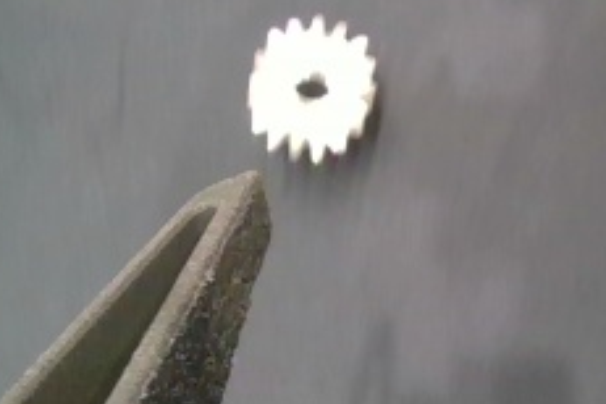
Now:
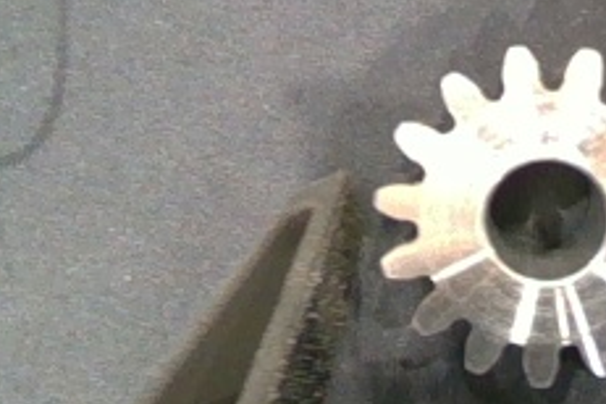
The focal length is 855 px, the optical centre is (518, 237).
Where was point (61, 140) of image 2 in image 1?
[125, 129]
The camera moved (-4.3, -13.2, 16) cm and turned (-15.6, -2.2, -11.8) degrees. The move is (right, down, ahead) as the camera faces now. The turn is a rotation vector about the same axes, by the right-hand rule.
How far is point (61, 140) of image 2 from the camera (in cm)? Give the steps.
In image 1: (125, 129)
Lens distortion: small
Without the rotation = (125, 129) rotated by (15.6, 2.2, 11.8) degrees = (189, -200)
Parallax in y = -200 − 140 = -340 px
Pixels from centre = -200 − 237 = -437 px
Depth = (focal length × move down − pixels from centre × move ahead) / parallax = (855 × (-13.2) − (-437) × 16) / (-340) = (-11286 − (-6992)) / (-340) = -4294 / (-340) = 12.6 cm
